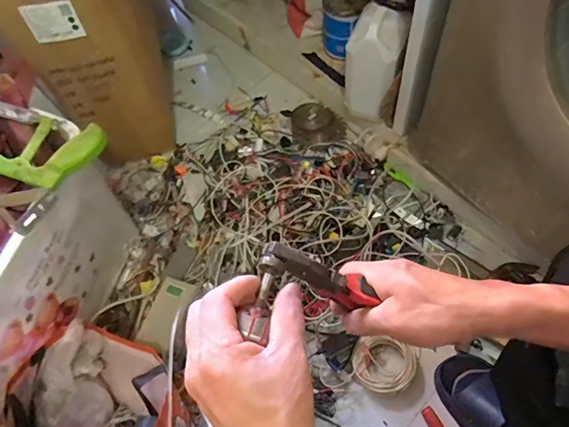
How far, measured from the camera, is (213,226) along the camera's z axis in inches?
36.40

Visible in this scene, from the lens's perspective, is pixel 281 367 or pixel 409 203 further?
pixel 409 203

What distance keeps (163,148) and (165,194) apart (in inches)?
6.81

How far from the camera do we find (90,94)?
0.904 meters

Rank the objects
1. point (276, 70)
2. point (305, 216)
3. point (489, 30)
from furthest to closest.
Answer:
1. point (276, 70)
2. point (305, 216)
3. point (489, 30)

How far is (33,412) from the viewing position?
69.6 cm

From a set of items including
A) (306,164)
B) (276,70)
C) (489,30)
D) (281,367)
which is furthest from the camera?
(276,70)

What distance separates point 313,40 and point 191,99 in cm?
35.8

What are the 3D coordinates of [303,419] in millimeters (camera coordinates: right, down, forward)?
(12, 133, 265)

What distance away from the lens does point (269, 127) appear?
3.464ft

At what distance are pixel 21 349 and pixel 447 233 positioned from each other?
797 mm

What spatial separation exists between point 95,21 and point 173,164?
0.321m

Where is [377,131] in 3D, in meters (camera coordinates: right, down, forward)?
(0.214, -0.186, 0.968)

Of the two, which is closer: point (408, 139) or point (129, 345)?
point (129, 345)

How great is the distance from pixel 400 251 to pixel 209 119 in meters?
0.582

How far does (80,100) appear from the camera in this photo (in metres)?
0.908

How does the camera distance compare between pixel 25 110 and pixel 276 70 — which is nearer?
pixel 25 110

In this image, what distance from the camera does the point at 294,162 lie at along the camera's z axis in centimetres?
98.7

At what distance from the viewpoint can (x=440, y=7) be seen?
0.628 meters

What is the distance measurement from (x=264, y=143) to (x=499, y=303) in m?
0.775

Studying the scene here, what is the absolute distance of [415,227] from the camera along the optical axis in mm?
877

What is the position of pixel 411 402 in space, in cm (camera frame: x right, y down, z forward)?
(23.0, 34.2, 72.6)

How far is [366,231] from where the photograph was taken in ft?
2.749
